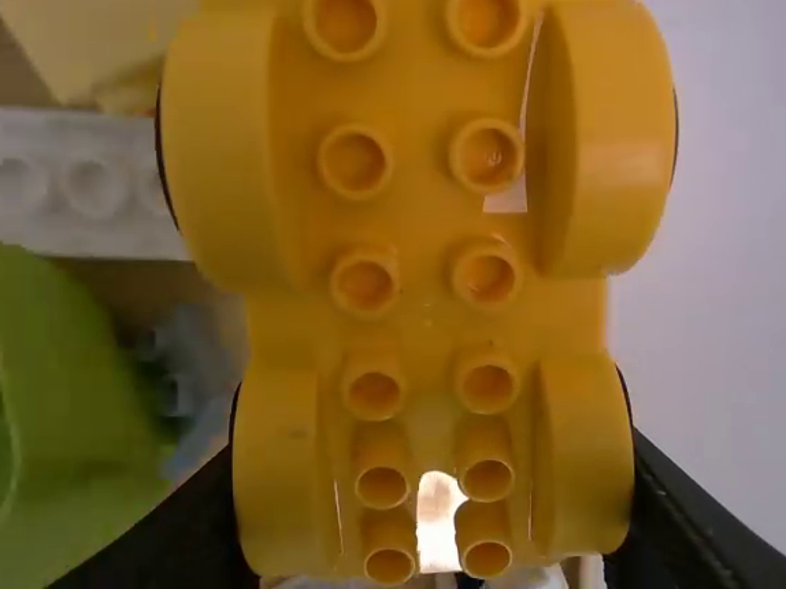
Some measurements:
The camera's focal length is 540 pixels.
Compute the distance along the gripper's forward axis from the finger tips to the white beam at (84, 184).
Approx. 1.7 inches

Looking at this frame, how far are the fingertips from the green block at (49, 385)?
Approx. 2.9 inches

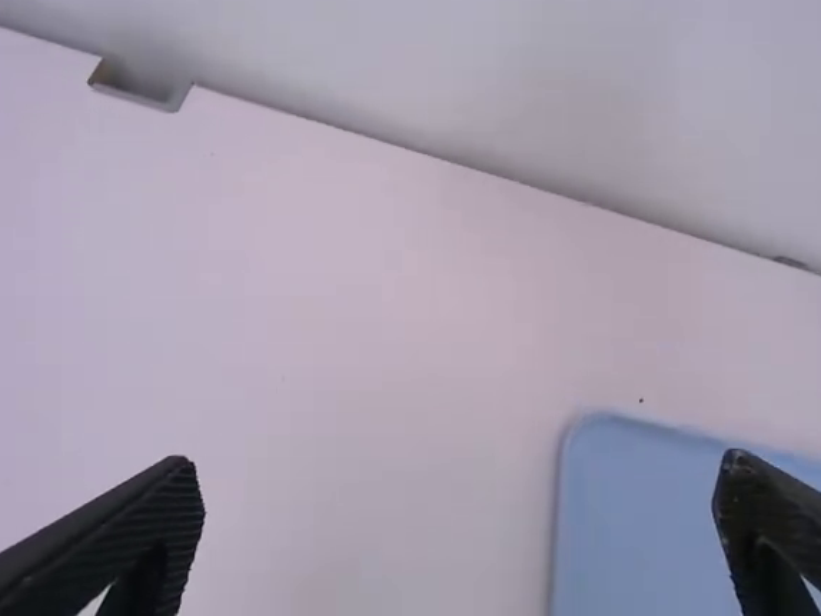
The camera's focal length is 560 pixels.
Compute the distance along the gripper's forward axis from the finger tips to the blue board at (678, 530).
Approx. 7.4 inches

